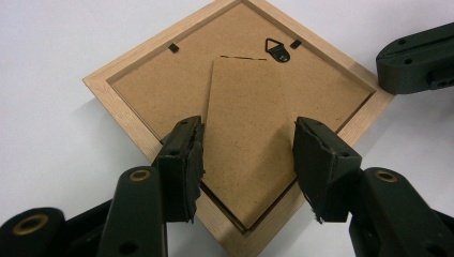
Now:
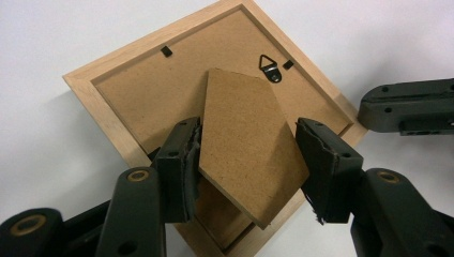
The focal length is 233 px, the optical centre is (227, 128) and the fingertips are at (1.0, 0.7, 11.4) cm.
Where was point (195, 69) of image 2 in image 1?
[201, 59]
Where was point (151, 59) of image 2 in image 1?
[160, 56]
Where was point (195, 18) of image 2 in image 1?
[198, 15]
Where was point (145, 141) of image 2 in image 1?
[156, 129]
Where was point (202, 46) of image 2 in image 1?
[207, 39]
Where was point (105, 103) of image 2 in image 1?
[119, 98]
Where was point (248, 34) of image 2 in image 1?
[252, 22]
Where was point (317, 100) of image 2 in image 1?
[331, 73]
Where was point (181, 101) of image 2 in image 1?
[190, 89]
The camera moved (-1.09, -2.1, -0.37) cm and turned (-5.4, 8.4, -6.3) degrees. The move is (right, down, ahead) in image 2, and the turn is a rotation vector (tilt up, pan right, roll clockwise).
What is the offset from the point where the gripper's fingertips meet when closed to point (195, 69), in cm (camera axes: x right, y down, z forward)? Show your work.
Match in image 1: (201, 59)
Lens distortion: small
Without the rotation = (201, 59) rotated by (5.4, -8.4, 6.3) degrees = (174, 28)
Shift in y = 28 - 69 = -41 px
Pixels from centre = 28 - 128 = -100 px
Depth = (focal length * move down - pixels from centre * move ahead) / shift = (233 * (-2.1) - (-100) * (-0.37)) / (-41) = (-489.3 - 37) / (-41) = -526.3 / (-41) = 12.8 cm
Right of the camera = (x - centre x) * depth / focal length = (195 - 227) * 12.8 / 233 = -1.8 cm
Down from the camera = (y - centre y) * depth / focal length = (69 - 128) * 12.8 / 233 = -3.2 cm
From the fingertips = (right, down, depth) - fingertips = (-1.8, -3.2, 12.8) - (1.0, 0.7, 11.4) = (-2.8, -3.9, 1.4) cm
Between the fingers? no
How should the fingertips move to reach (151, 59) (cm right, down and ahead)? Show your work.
Match in image 1: (160, 56)
Lens distortion: small
Without the rotation = (160, 56) rotated by (5.4, -8.4, 6.3) degrees = (128, 17)
Shift in y = 17 - 59 = -42 px
Pixels from centre = 17 - 128 = -111 px
Depth = (focal length * move down - pixels from centre * move ahead) / shift = (233 * (-2.1) - (-111) * (-0.37)) / (-42) = (-489.3 - 41.07) / (-42) = -530.37 / (-42) = 12.6 cm
Right of the camera = (x - centre x) * depth / focal length = (151 - 227) * 12.6 / 233 = -4.1 cm
Down from the camera = (y - centre y) * depth / focal length = (59 - 128) * 12.6 / 233 = -3.7 cm
From the fingertips = (right, down, depth) - fingertips = (-4.1, -3.7, 12.6) - (1.0, 0.7, 11.4) = (-5.1, -4.4, 1.2) cm
Between the fingers? no
